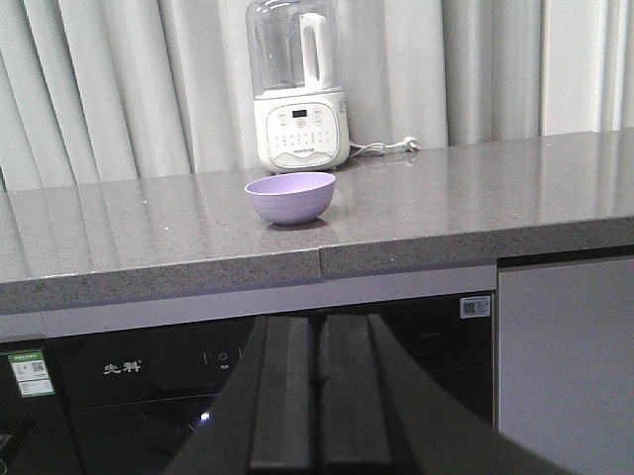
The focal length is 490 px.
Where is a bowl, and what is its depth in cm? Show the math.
Location: (291, 198)
Opposite edges: (252, 204), (333, 193)
Size in pixels = sqrt((333 - 252)^2 + (204 - 193)^2) = 82 px
Real size: about 11.5 cm
Distance = focal length * real size / size in pixels = 490 * 11.5 / 82 = 68.7 cm
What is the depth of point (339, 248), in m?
0.608
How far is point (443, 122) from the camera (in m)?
1.198
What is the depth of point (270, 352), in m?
0.098
